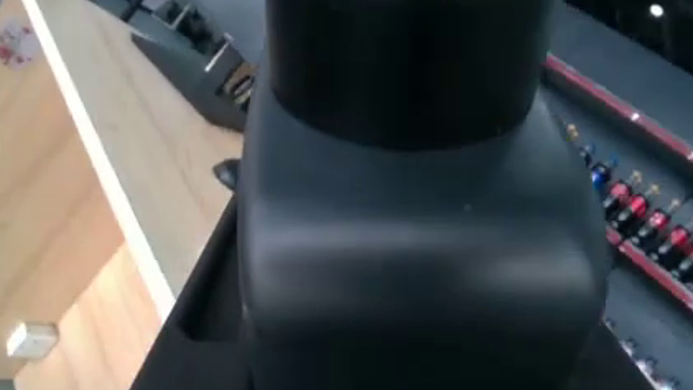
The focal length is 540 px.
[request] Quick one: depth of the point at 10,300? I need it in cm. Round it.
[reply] Roughly 117 cm from the viewpoint.
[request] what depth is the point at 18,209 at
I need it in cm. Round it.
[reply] Around 105 cm.
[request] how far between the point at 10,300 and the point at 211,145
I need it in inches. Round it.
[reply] The distance is about 29 in.
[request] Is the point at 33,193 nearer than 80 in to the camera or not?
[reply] Yes
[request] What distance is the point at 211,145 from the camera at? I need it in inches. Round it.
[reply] It's roughly 31 in from the lens.
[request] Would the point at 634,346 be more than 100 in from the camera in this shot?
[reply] No
